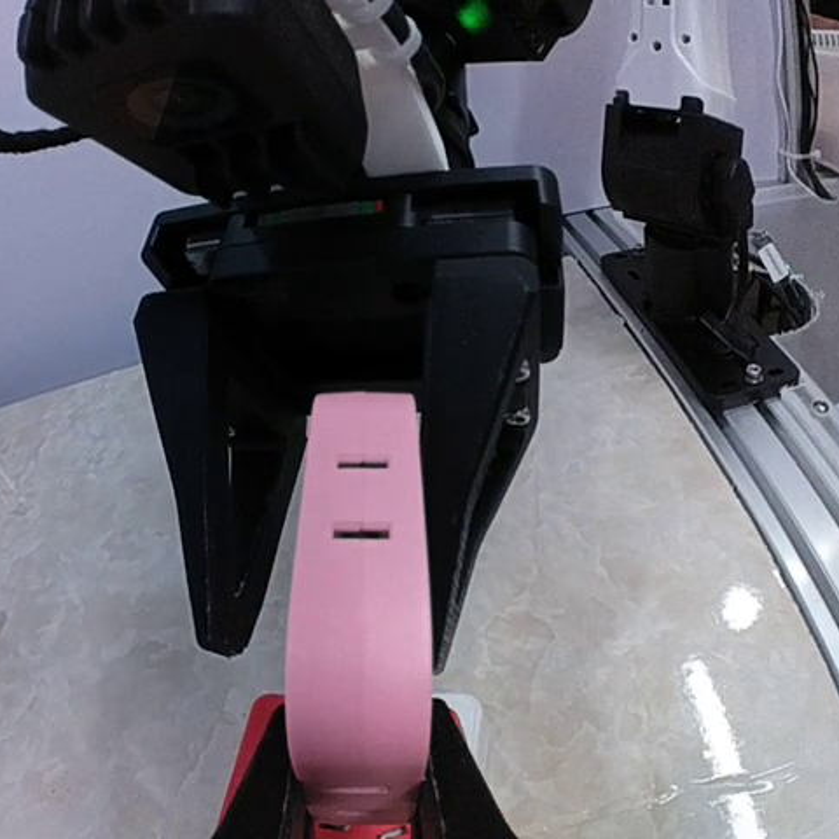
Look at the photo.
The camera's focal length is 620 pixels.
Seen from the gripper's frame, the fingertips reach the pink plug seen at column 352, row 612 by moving 0.1 centimetres left, 3.8 centimetres up and 1.1 centimetres back.
